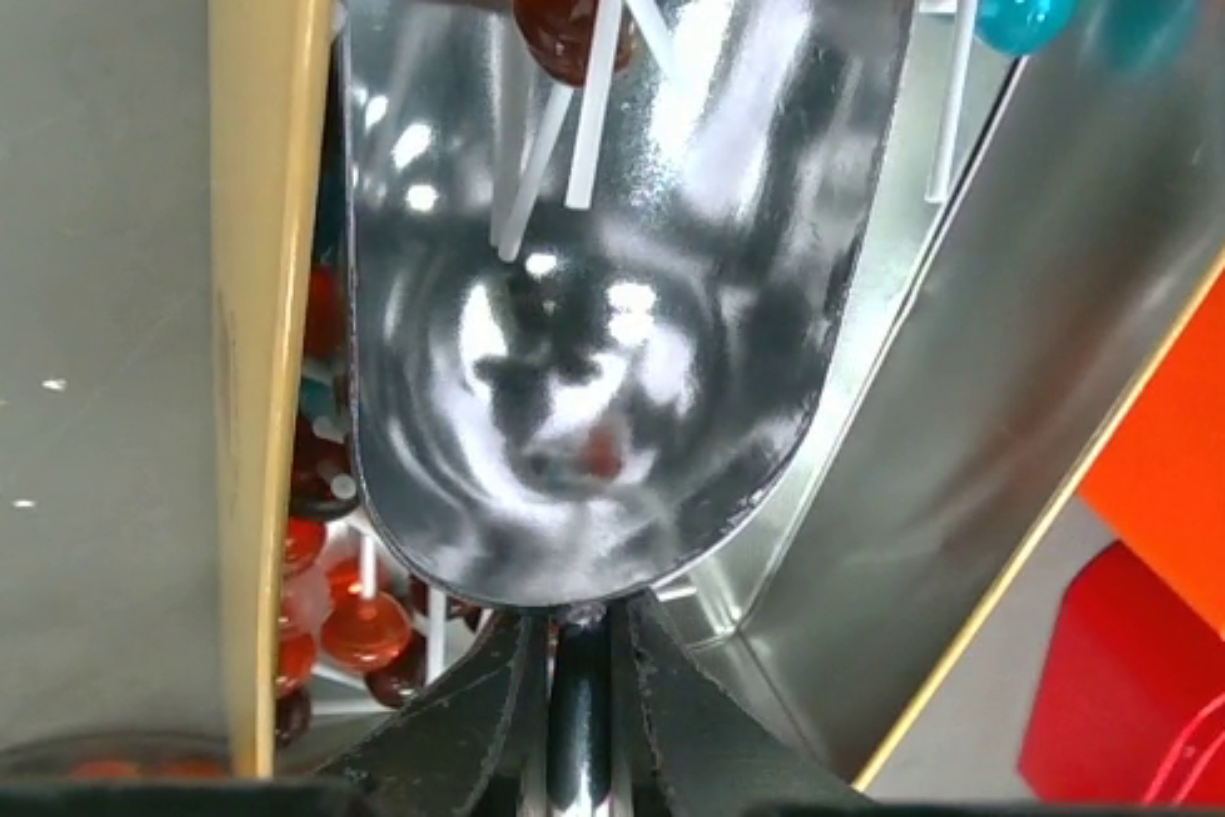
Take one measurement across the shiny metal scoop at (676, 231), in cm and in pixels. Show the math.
Physical size ≈ 6.2 cm
Edges: (351, 231), (863, 231)
Size in pixels = 863 - 351 = 512 px
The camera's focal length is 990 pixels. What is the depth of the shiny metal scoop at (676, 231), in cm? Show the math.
Depth = focal length * physical size / size in pixels = 990 * 6.2 / 512 = 12.0 cm
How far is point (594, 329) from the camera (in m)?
0.118
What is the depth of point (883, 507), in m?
0.193
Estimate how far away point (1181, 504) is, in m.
0.233
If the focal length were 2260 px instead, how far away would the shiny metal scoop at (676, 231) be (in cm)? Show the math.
Depth = focal length * physical size / size in pixels = 2260 * 6.2 / 512 = 27.4 cm
